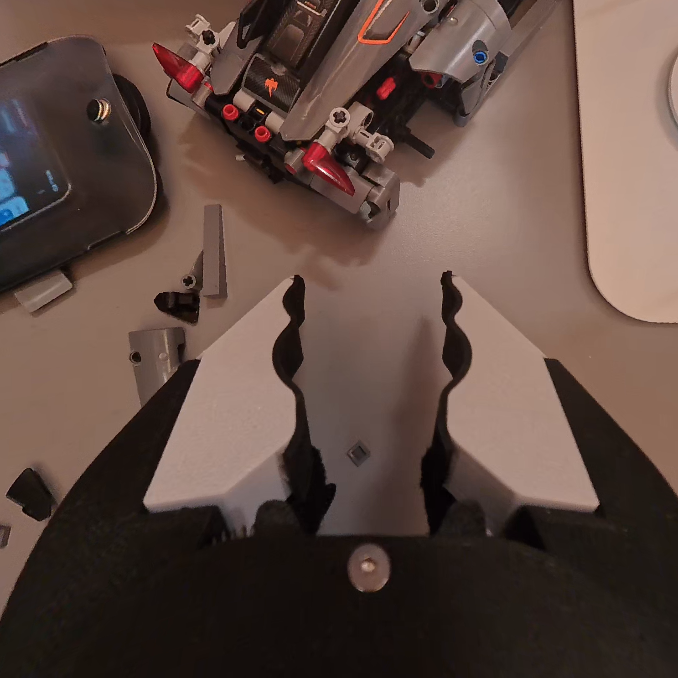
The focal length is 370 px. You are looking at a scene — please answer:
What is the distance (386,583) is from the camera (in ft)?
0.167

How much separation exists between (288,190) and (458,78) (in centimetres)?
9.3

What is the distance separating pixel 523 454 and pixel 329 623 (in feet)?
0.141

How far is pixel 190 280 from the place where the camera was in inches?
7.31

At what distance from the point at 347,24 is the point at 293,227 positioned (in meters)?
0.086

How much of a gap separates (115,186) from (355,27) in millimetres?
129

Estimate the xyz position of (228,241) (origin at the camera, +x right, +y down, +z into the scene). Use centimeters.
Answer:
(-5.4, -5.0, 18.8)

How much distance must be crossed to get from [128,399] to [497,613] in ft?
0.608

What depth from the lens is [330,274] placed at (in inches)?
7.14

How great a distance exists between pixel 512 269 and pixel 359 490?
128mm

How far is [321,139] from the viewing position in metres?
0.128

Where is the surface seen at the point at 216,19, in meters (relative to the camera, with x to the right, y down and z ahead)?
(-0.066, -0.176, 0.197)

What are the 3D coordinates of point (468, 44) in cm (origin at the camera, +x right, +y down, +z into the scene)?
(5.3, -11.9, 13.5)

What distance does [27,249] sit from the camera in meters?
0.185

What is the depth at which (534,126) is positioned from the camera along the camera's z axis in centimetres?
17.3

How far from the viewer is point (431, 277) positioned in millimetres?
175

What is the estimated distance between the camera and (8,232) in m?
0.184

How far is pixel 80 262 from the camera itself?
0.196m
